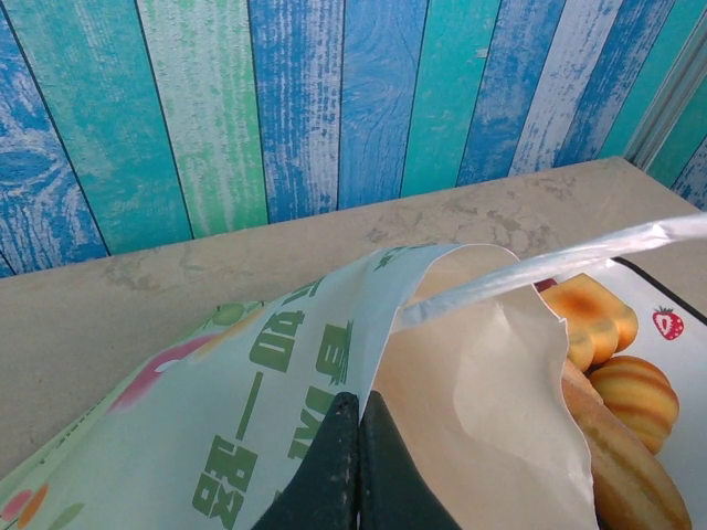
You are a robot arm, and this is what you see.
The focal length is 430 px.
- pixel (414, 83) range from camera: 512 millimetres
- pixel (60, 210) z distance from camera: 446 millimetres
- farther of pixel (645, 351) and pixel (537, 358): pixel (645, 351)
